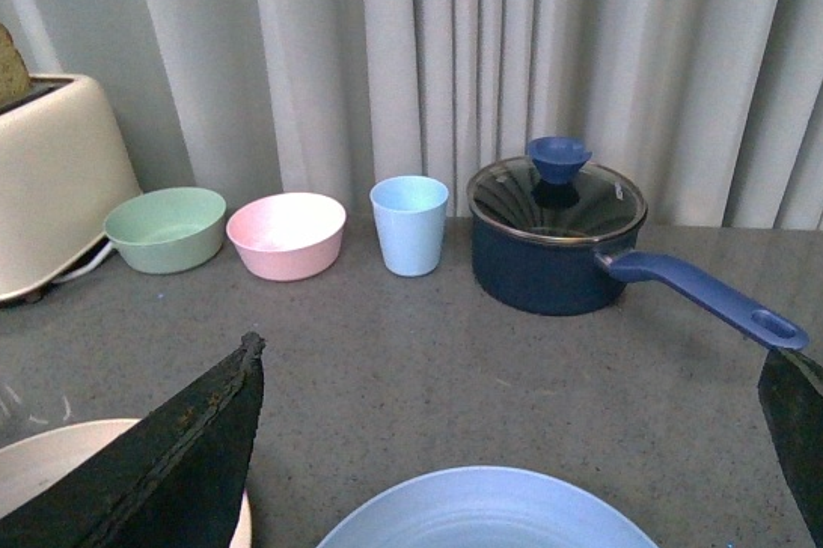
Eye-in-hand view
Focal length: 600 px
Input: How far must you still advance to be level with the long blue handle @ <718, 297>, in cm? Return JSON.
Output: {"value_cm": 27.6}
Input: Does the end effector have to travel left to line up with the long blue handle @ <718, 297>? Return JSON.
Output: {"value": false}
